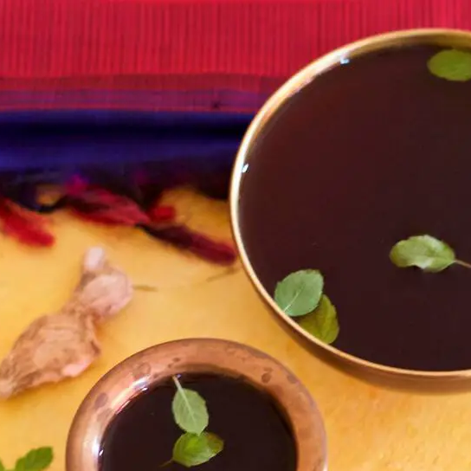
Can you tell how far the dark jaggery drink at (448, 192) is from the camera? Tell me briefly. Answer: Around 0.49 meters.
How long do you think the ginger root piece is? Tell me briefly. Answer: Around 0.06 meters, longest side.
